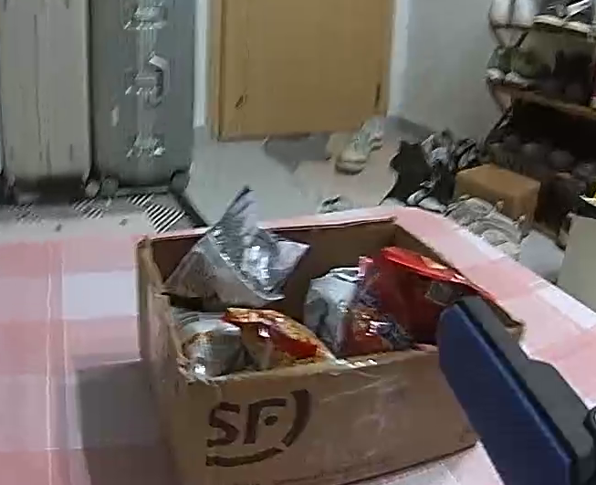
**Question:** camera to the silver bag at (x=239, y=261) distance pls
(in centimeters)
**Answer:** 43.9 cm.

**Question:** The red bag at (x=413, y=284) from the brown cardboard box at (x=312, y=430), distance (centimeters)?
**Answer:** 13.4 cm.

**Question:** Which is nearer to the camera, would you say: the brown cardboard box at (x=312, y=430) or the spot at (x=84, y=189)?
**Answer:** The brown cardboard box at (x=312, y=430).

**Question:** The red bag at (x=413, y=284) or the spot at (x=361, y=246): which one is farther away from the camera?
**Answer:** The spot at (x=361, y=246).

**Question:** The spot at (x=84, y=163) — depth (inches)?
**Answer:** 75.6 in.

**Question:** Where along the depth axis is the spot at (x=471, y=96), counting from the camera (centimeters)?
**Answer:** 296.6 cm.

